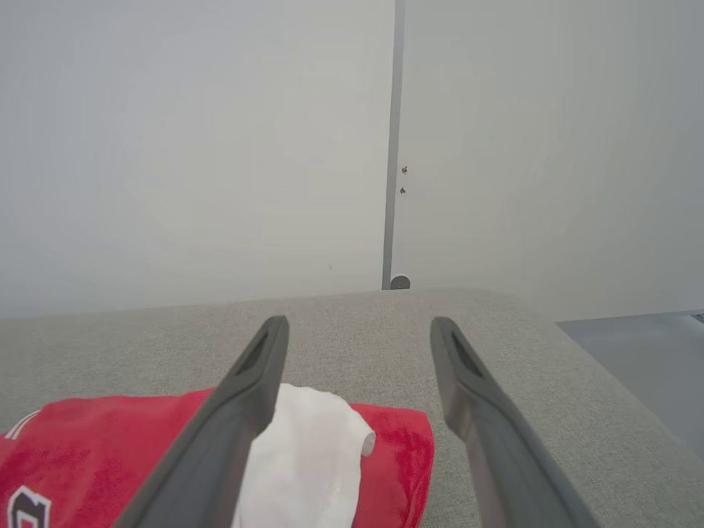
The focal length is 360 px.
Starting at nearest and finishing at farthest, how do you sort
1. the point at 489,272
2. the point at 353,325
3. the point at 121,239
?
the point at 353,325 < the point at 121,239 < the point at 489,272

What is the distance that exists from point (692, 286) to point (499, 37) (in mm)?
761

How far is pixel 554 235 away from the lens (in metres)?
0.738

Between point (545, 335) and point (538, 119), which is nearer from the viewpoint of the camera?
point (545, 335)

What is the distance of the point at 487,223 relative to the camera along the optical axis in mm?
710

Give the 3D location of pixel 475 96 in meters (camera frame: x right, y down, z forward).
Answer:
(0.208, -0.282, 0.607)

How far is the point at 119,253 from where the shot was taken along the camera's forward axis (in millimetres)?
581

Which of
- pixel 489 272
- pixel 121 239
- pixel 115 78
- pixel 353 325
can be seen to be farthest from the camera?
pixel 489 272

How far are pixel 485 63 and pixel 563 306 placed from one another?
0.551 m

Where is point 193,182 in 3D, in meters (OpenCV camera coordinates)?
(-0.244, -0.125, 0.560)

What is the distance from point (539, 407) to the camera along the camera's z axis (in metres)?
0.307

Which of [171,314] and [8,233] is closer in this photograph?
[171,314]

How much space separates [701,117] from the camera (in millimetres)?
670

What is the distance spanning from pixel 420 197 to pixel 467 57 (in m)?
0.238

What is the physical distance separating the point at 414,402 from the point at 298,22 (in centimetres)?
50.6

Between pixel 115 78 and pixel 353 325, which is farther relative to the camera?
pixel 115 78

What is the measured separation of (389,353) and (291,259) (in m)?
0.329

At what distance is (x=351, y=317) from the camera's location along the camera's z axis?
0.426 metres

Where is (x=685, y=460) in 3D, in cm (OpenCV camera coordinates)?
(25.3, 15.0, 26.3)

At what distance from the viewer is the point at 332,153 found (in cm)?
58.1

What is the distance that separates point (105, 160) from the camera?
0.522 meters

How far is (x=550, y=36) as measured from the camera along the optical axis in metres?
0.577

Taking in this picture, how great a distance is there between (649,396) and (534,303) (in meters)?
0.273
